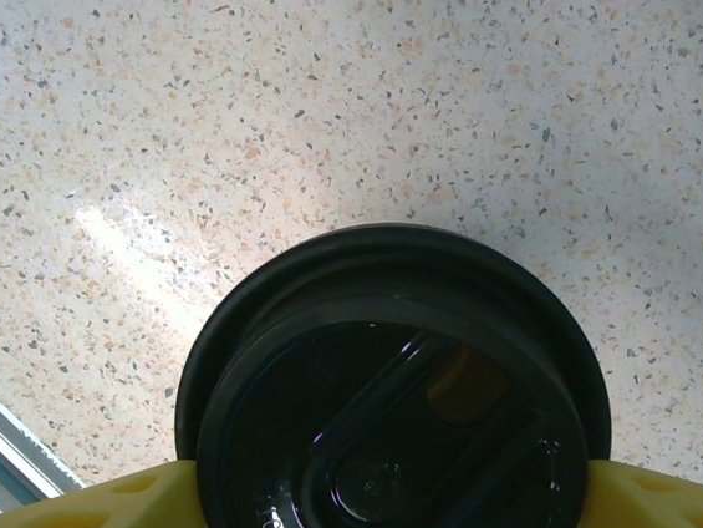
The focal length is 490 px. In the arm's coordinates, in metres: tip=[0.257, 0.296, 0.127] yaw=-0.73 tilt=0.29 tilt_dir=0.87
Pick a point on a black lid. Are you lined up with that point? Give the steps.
Black lid: at (395, 405)
Where the gripper would land: (391, 484)
Gap right in the picture ≈ 0.001 m
Gap up in the picture ≈ 0.018 m
Picture right, in the arm's axes = (cos(yaw), sin(yaw)) = (cos(-0.73), sin(-0.73)) = (0.745, -0.667)
Picture up, in the arm's axes = (-sin(yaw), cos(yaw)) = (0.667, 0.745)
Move = gap right × picture right + gap up × picture up = 0.001 × (0.745, -0.667) + 0.018 × (0.667, 0.745) = (0.013, 0.013) m
Goal = tip + move = (0.257, 0.296) + (0.013, 0.013) = (0.270, 0.309) m
Length of the move = √(0.013² + 0.013²) = 0.018 m
Lined up (within 0.02 m)? 0.018 < 0.02, so yes
